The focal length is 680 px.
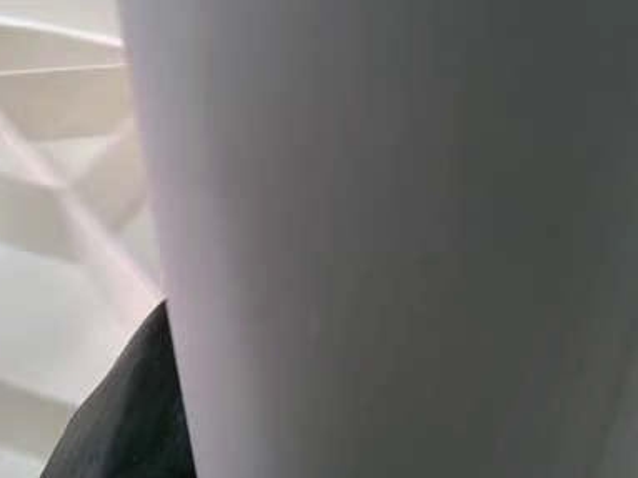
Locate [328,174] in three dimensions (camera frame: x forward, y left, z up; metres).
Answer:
(0.048, -0.001, 0.005)

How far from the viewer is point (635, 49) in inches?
1.69

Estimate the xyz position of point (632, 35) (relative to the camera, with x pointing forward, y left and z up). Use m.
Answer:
(0.043, -0.020, 0.013)

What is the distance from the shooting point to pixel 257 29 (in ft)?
0.150

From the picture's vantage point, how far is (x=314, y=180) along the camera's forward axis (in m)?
0.049

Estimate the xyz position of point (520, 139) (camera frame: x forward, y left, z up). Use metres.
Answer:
(0.045, -0.014, 0.007)

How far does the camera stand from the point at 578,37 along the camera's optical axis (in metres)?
0.042

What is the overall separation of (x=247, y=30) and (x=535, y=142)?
0.83 inches

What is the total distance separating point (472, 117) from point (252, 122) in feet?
0.051

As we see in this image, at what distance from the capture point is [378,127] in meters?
0.046

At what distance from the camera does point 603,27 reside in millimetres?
42

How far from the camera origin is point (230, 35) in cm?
4.7

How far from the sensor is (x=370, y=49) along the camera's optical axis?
0.144 ft

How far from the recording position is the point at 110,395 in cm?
6.5
